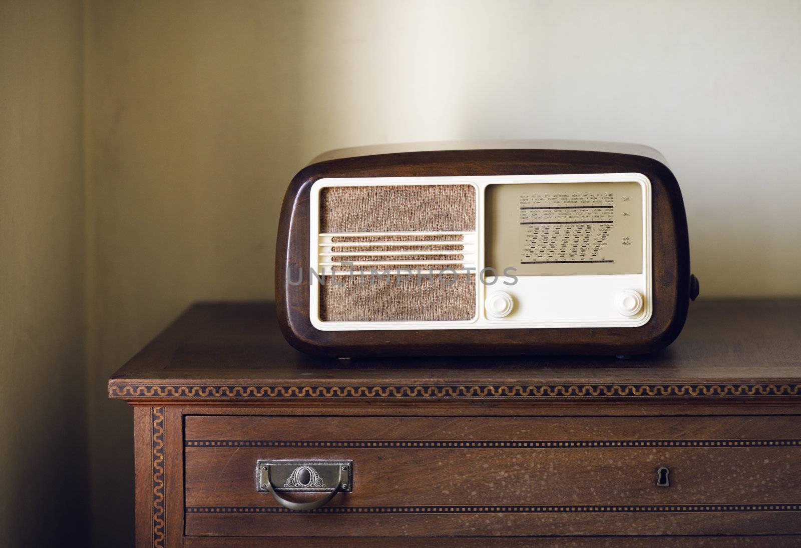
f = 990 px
Question: What would a ruler say the metal drawer pull handle is, lengthwise? Give it in cm.
Answer: 9.0

Question: What's the span of the cream plastic radio front panel along its longest direction? Give it in cm.
Answer: 33.9

Question: narrower than 20 cm, the speaker grille at [396, 253]?
Answer: Yep.

Question: Quick one: depth of the speaker grille at [396, 253]? Give it in cm.
Answer: 97.2

Question: What's the span of the vintage radio along its longest direction? Give it in cm.
Answer: 40.1

Question: The vintage radio is how far from the camera? Give it in cm.
Answer: 97.2

